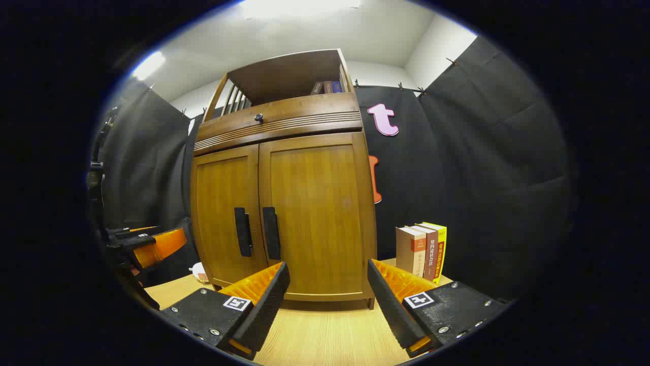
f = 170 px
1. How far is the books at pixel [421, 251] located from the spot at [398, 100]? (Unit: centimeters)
127.2 cm
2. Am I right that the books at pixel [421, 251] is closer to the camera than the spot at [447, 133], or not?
yes
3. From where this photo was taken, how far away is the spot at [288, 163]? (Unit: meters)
0.416 m
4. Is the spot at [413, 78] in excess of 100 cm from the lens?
yes
